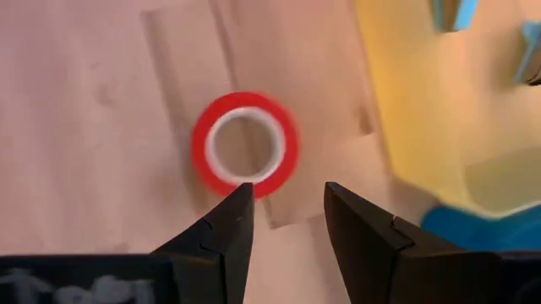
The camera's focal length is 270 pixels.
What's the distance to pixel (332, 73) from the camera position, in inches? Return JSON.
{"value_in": 7.4}
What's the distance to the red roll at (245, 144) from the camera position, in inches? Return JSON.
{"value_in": 7.1}
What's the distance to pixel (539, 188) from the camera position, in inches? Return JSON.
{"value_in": 6.7}
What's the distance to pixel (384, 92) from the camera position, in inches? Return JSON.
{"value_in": 7.5}
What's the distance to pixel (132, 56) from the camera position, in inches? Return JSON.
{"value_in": 6.6}
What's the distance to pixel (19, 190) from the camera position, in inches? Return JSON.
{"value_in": 6.2}
